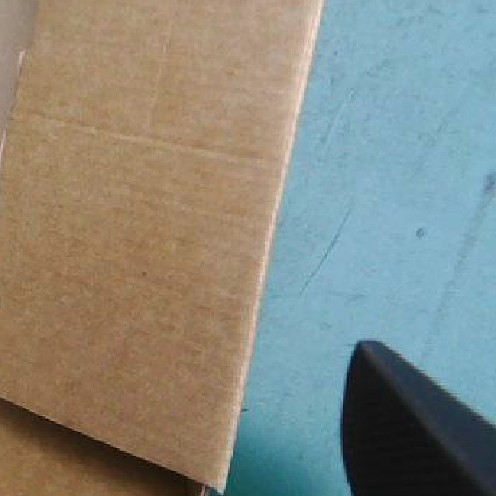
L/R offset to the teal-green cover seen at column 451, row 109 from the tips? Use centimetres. right 13.1
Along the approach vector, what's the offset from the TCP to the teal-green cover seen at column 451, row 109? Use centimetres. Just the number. 20.5
